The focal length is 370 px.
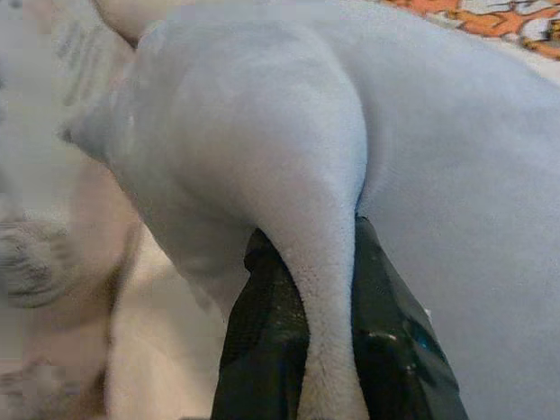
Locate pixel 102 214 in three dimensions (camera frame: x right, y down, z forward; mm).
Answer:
(-237, 6, 490)

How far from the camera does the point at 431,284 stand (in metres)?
0.096

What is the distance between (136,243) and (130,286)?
63mm

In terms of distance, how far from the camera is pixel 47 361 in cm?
31.1

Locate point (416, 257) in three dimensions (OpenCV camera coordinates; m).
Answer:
(0.037, 0.013, 0.099)

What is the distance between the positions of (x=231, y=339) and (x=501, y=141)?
4.35 inches

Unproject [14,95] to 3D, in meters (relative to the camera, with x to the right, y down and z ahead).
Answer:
(-0.312, -0.135, 0.434)

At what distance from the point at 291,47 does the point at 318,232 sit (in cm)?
7.4

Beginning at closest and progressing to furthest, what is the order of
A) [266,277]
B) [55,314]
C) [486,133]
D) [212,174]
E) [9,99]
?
[266,277] → [212,174] → [486,133] → [55,314] → [9,99]

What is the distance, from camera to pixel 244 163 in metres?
0.078

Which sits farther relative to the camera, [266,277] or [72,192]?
[72,192]

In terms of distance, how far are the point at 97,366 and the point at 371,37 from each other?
0.375 meters

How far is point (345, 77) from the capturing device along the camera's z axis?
0.110 metres

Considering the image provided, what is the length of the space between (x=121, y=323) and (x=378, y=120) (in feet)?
1.203

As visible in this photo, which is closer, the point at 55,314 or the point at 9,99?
the point at 55,314

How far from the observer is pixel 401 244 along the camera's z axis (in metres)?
0.101

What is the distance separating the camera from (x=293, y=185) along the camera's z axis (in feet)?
0.230

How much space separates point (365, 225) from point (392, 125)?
0.172ft

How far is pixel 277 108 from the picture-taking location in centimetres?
8.2

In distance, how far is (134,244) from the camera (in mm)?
462

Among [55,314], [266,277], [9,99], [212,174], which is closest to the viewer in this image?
[266,277]

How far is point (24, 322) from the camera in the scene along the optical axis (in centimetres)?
30.4

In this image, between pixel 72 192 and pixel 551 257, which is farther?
pixel 72 192
